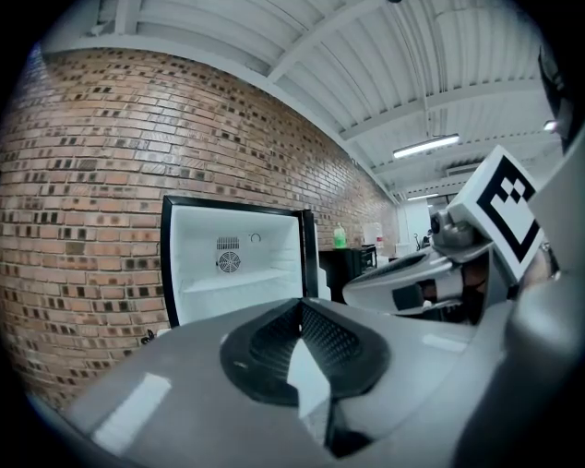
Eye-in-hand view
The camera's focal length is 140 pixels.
Point (x=238, y=262) — depth? I need it in feet. No need to be exact.
Roughly 2ft.

For this image, is the camera closer to point (x=257, y=286) or not, when compared with point (x=408, y=143)? Answer yes or no.
Yes.

How far back from the lens is point (x=414, y=198)? I need it in feet. No need to be exact.
Roughly 13ft.

